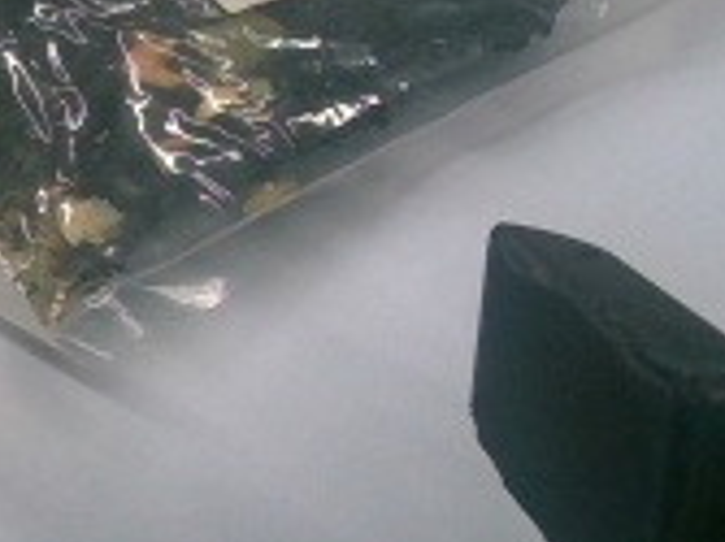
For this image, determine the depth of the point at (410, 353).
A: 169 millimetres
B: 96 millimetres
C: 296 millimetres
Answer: A
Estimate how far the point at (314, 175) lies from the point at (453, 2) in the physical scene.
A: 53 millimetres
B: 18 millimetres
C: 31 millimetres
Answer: A
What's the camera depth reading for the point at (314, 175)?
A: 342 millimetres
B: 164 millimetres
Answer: B
